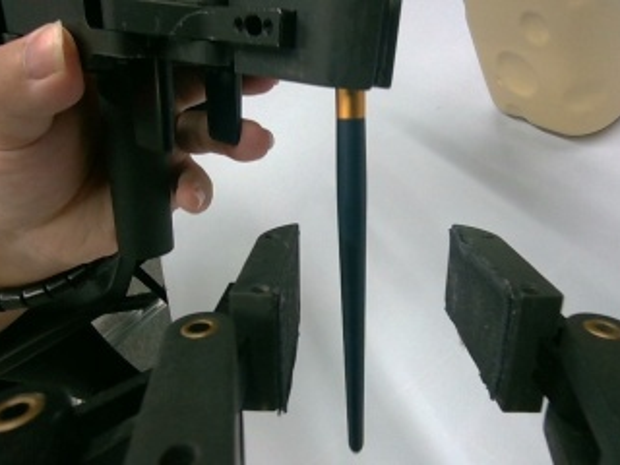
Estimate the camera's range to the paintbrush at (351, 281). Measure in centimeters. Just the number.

11.1

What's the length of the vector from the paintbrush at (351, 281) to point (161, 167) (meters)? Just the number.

0.108

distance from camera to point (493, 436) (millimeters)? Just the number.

175

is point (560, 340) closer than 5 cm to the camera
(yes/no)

No.

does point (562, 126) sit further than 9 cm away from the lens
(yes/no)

Yes.

